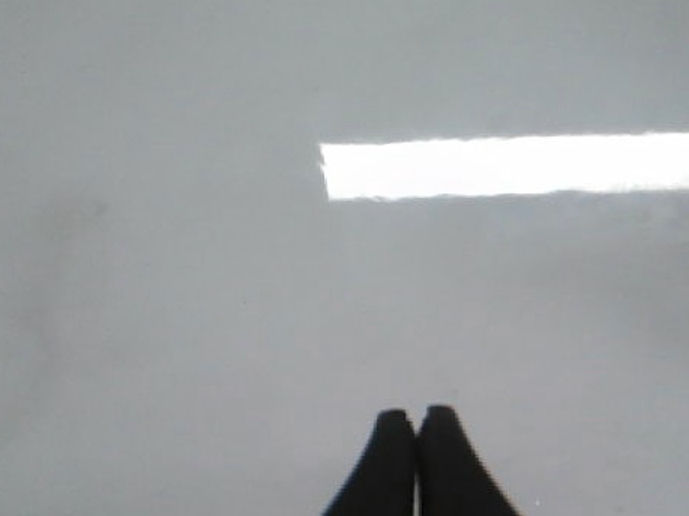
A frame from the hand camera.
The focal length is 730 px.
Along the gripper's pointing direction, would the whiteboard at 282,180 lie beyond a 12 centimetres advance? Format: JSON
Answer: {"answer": true}
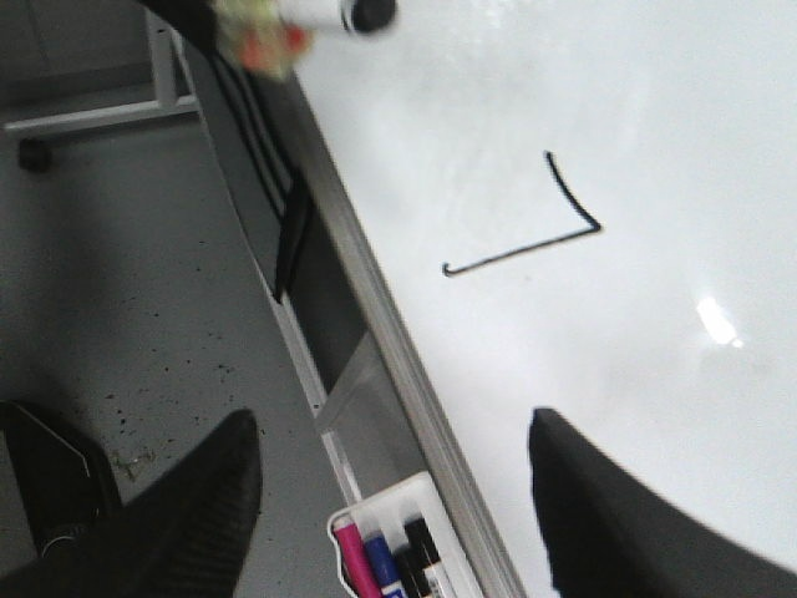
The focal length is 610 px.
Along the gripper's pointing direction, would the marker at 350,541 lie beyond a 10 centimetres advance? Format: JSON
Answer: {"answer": true}
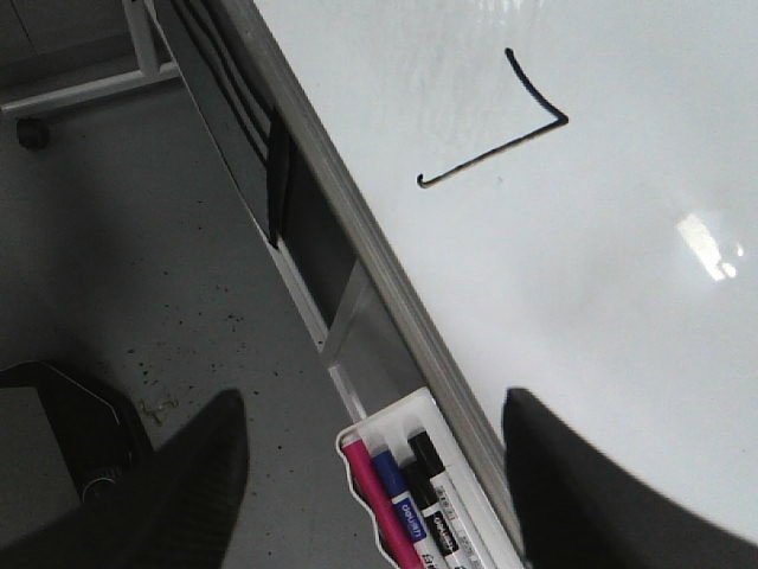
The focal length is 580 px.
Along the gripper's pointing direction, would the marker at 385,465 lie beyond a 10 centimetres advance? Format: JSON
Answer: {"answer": true}
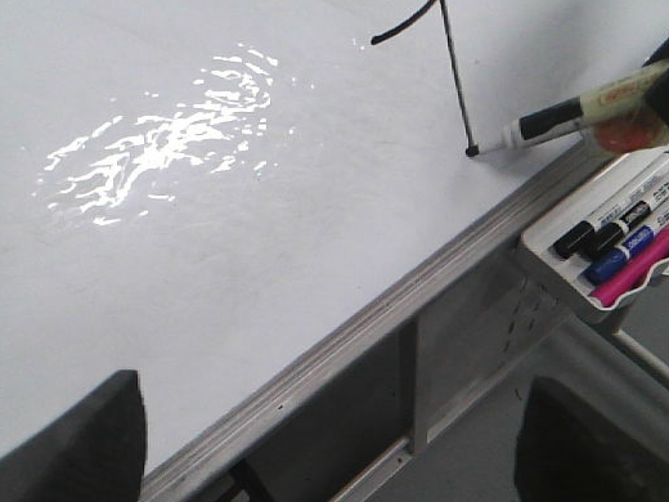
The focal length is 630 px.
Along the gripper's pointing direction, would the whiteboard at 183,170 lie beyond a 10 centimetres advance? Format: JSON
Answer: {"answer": true}
